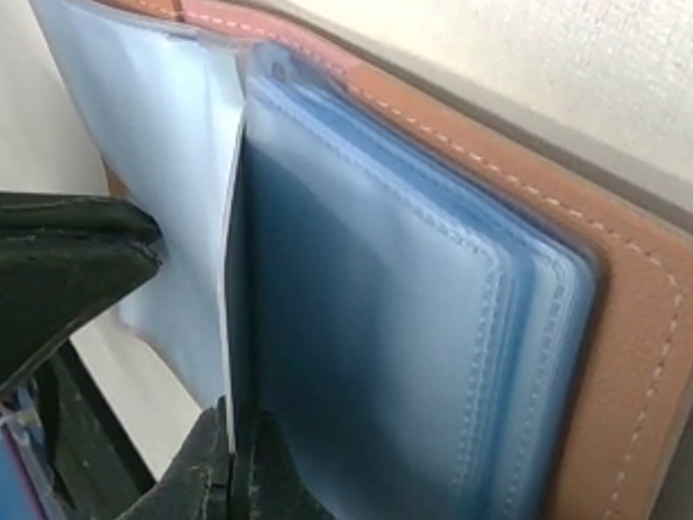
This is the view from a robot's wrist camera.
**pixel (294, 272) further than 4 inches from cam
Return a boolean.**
true

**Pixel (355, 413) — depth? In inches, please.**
5.2

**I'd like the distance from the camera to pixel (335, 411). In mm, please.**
138

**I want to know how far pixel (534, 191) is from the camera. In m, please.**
0.096

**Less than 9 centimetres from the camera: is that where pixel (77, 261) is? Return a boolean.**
false

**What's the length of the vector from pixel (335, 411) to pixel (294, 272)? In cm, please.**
2.3

